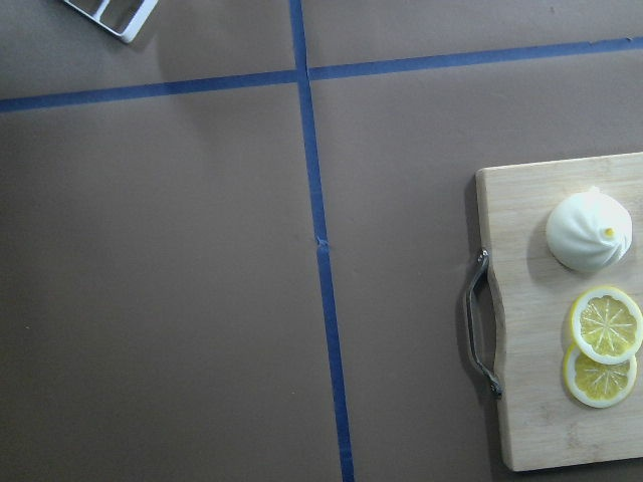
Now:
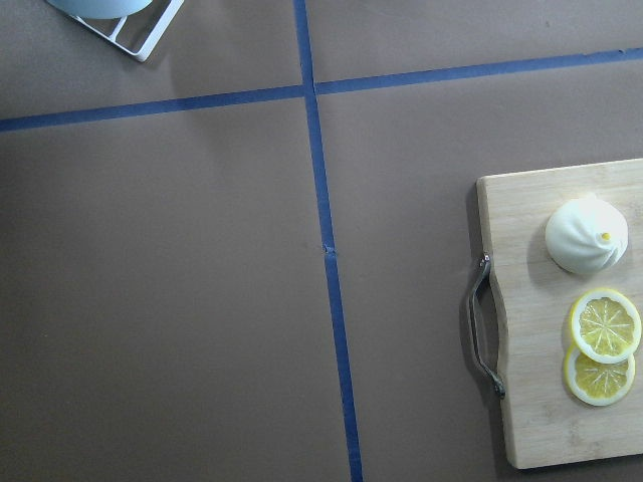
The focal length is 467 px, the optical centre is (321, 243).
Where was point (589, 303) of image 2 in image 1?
[590, 302]
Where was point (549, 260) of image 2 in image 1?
[549, 256]
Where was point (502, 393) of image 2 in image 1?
[499, 393]
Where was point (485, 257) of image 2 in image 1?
[483, 252]
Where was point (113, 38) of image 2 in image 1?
[97, 17]
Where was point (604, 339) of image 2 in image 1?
[605, 339]
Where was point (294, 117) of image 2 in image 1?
[287, 104]
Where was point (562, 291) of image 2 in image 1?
[562, 289]
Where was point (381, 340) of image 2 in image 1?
[374, 337]
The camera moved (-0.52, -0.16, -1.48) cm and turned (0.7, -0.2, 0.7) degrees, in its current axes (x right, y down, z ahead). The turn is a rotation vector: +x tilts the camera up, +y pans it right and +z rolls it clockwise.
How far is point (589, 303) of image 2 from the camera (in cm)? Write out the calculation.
In image 1: (590, 302)
Lens distortion: small
Corrected for the turn = (590, 302) rotated by (-0.7, 0.2, -0.7) degrees = (593, 305)
Disparity in x = 593 - 589 = 4 px, too small to triangulate
Estimated depth: about 36.8 cm
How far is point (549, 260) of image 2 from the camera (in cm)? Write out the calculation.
In image 1: (549, 256)
Lens distortion: small
Corrected for the turn = (549, 256) rotated by (-0.7, 0.2, -0.7) degrees = (551, 259)
Disparity in x = 551 - 549 = 2 px, too small to triangulate
Estimated depth: about 37.2 cm
